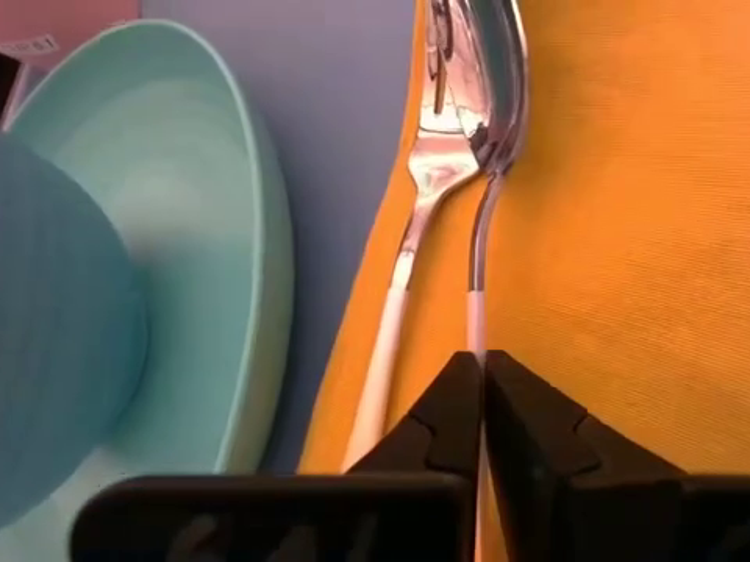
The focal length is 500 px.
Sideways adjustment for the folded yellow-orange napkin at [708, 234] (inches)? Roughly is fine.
Lining my fingers up with the folded yellow-orange napkin at [708, 234] takes a sideways move of 2 in right.
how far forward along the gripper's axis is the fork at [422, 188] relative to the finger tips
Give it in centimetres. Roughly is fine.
To be level with the fork at [422, 188], the gripper must still advance 4 cm.
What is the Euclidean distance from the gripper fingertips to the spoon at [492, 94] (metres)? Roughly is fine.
The Euclidean distance from the gripper fingertips to the spoon at [492, 94] is 0.06 m.
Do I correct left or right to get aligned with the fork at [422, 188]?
The fork at [422, 188] is positioned to the gripper's left.
